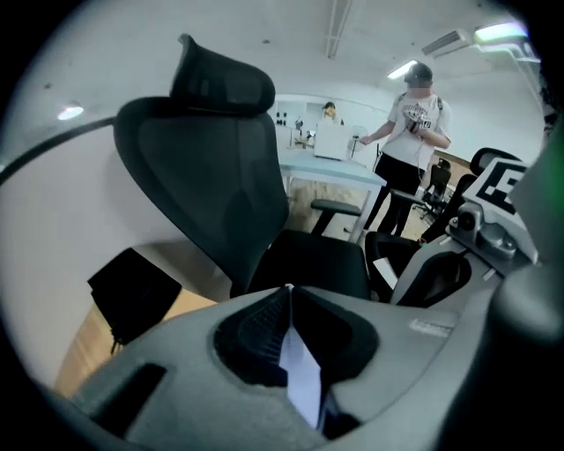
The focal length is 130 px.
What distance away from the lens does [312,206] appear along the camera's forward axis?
633 mm

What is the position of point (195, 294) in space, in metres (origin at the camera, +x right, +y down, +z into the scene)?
(-0.126, 0.099, 0.148)

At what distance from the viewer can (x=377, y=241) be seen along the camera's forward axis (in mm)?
682

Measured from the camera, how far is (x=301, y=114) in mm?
3948

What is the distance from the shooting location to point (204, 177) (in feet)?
0.76

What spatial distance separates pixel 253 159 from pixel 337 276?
1.804ft

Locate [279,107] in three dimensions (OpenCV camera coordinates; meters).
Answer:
(-0.269, -4.152, 3.910)

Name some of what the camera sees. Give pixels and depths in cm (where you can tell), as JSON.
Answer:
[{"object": "distant desk", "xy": [331, 167], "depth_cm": 76.5}, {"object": "dark office chair", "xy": [212, 167], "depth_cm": 24.6}, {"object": "person", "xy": [412, 122]}]

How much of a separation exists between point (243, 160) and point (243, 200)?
10.9cm

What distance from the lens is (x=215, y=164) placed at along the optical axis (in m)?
0.25

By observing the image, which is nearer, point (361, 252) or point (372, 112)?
point (361, 252)

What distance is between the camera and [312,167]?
721mm

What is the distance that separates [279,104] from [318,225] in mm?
5283

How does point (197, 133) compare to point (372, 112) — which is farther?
point (372, 112)

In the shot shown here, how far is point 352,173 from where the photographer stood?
0.71m

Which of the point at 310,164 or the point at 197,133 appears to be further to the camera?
the point at 310,164

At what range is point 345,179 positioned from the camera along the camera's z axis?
2.344ft

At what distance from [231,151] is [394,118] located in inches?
53.30
